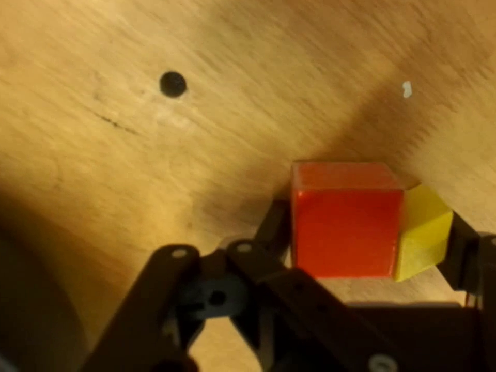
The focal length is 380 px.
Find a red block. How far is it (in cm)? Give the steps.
Position in the image: (349, 233)
Opposite edges: (347, 163), (347, 277)
Span in pixels = 277 − 163 = 114 px
Physical span ≈ 4.3 cm
Depth = focal length × physical span / span in pixels = 380 × 4.3 / 114 = 14.3 cm
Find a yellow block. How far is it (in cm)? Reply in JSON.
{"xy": [424, 235], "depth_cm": 13.7}
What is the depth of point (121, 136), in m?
0.142
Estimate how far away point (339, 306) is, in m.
0.086
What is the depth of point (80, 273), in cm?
16.3
